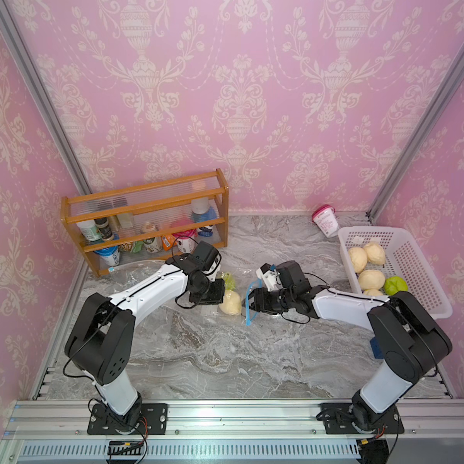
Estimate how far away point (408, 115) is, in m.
0.921
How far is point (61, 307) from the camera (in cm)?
100.4
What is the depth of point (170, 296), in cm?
60.4
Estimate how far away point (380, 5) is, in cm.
70.5
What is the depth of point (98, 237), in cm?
93.4
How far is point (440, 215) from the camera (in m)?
0.895
